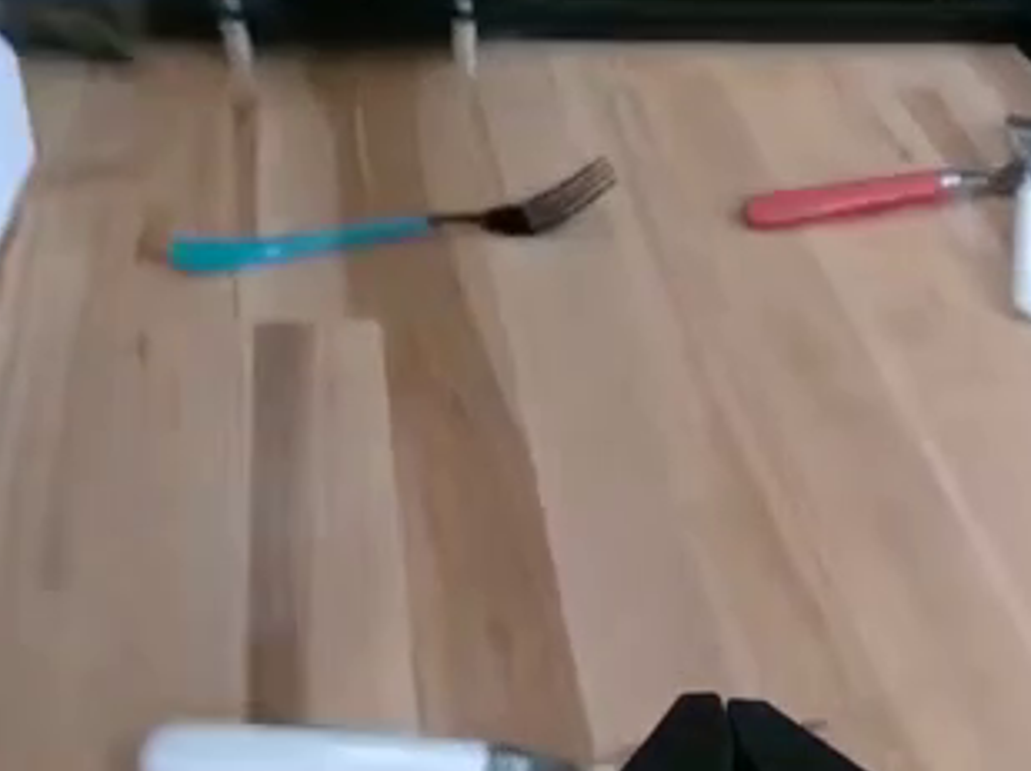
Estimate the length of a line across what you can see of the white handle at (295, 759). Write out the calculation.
True size ~ 8.3 cm
Endpoints: (141, 759), (485, 759)
Size in the image = 485 - 141 = 344 px
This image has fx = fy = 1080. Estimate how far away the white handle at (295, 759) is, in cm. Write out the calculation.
Depth = focal length * true size / size in the image = 1080 * 8.3 / 344 = 26.1 cm
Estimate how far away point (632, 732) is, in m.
0.290
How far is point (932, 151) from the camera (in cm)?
51.6
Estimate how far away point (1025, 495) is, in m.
0.367
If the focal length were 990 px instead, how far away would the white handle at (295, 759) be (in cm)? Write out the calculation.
Depth = focal length * true size / size in the image = 990 * 8.3 / 344 = 23.9 cm
